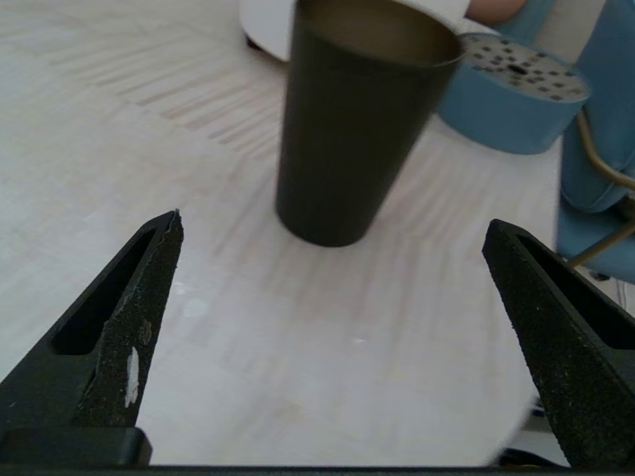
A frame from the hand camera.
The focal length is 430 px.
I want to know how far the dark tapered cup @ (357, 119) is from the camera. Use millimeters.
195 millimetres
I want to know how far pixel (151, 139) is from the camera. Use millimeters.
284 millimetres
I want to know how far pixel (577, 436) is from the camera. Use millimeters.
88 millimetres
I want to know how far pixel (263, 247) is from the camera. Use millimeters.
237 millimetres
I want to know how far pixel (287, 184) is from the camera. Use millimeters.
238 millimetres
